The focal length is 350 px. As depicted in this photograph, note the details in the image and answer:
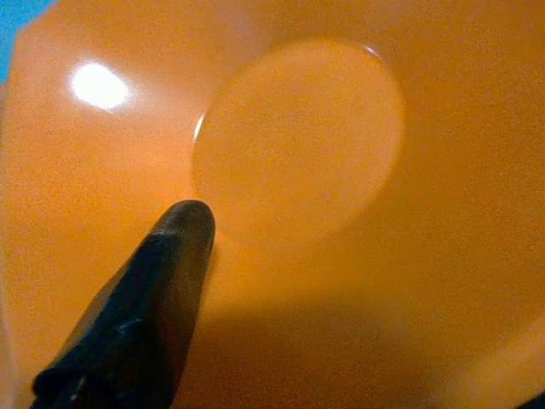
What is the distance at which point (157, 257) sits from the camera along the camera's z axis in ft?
0.234

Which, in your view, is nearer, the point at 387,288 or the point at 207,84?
the point at 387,288

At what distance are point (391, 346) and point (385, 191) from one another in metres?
0.048

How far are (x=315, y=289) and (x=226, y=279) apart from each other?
0.029 meters

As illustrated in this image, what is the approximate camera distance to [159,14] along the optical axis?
0.469 feet

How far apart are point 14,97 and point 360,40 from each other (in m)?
0.136

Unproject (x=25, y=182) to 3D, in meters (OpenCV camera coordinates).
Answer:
(-0.096, -0.007, 0.133)

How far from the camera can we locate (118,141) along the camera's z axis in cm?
14.5

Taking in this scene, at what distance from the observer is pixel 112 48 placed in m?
0.144

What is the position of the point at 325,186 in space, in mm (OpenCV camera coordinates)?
(18, -5, 116)

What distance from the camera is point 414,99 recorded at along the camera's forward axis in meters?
0.110

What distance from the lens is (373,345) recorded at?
0.073 m

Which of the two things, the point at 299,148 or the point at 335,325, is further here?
the point at 299,148

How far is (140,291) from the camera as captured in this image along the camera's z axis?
0.063 meters

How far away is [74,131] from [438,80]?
138mm

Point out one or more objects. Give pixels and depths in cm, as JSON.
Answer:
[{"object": "bowl", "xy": [298, 135], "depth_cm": 12.8}]

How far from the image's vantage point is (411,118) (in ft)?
0.358

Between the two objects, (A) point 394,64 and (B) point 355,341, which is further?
(A) point 394,64
